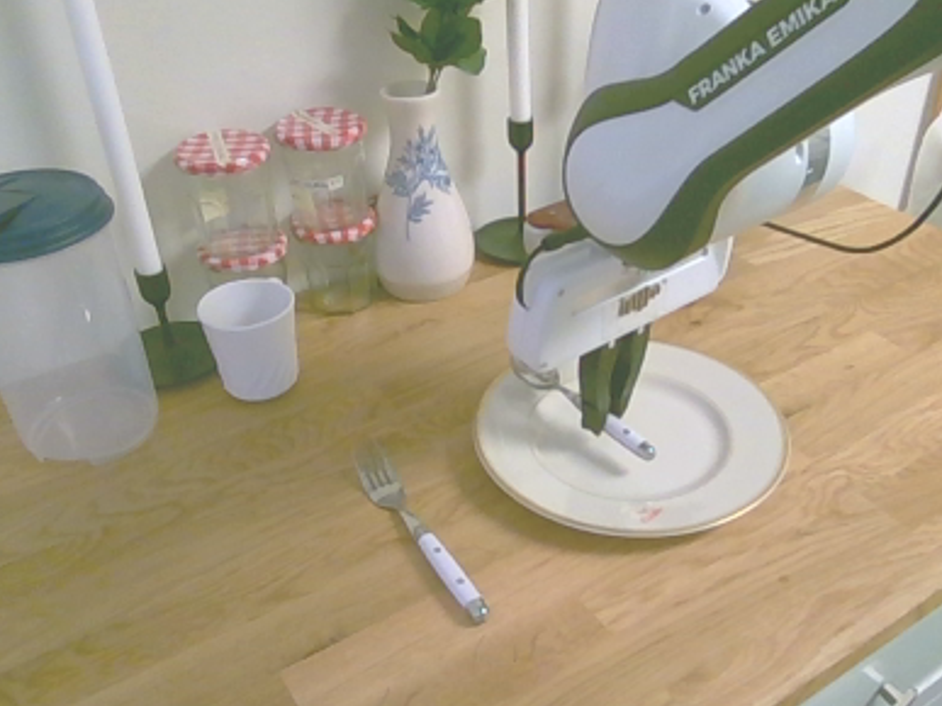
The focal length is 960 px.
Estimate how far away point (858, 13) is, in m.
0.387
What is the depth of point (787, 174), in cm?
51.6
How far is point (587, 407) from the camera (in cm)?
77.2
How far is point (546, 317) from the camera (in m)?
0.638
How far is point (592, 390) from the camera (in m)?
0.752
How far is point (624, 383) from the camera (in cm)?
75.5
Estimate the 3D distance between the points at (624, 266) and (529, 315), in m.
0.077
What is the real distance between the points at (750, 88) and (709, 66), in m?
0.024
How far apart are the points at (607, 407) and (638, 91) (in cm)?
32.5
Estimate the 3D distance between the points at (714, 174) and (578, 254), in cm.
19.5
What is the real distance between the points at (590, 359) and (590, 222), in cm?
22.6
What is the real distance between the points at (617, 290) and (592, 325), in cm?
3.0
